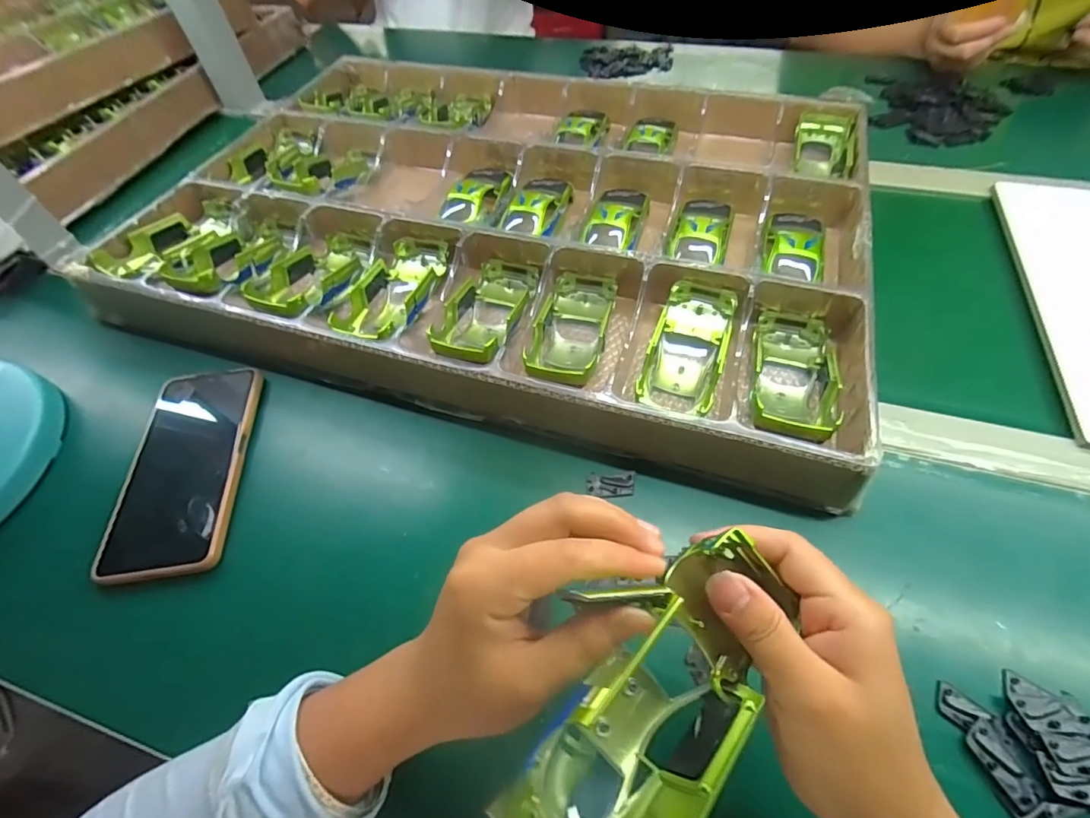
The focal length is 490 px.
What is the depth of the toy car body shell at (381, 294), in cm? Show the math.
Edges: (350, 334), (444, 241)
True span ~ 11.5 cm
Span in pixels = sqrt((444 - 350)**2 + (334 - 241)**2) = 132 px
Distance = focal length * true span / span in pixels = 490 * 11.5 / 132 = 42.7 cm
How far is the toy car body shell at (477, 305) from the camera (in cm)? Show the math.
Edges: (512, 264), (453, 358)
True span ~ 9.3 cm
Span in pixels = sqrt((512 - 453)**2 + (358 - 264)**2) = 111 px
Distance = focal length * true span / span in pixels = 490 * 9.3 / 111 = 41.1 cm
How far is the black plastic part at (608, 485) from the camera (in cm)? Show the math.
Edges: (586, 486), (635, 482)
True span ~ 3.5 cm
Span in pixels = sqrt((635 - 586)**2 + (486 - 482)**2) = 49 px
Distance = focal length * true span / span in pixels = 490 * 3.5 / 49 = 35.0 cm
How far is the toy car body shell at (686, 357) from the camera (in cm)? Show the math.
Edges: (705, 286), (669, 411)
True span ~ 10.0 cm
Span in pixels = sqrt((705 - 669)**2 + (411 - 286)**2) = 130 px
Distance = focal length * true span / span in pixels = 490 * 10.0 / 130 = 37.7 cm
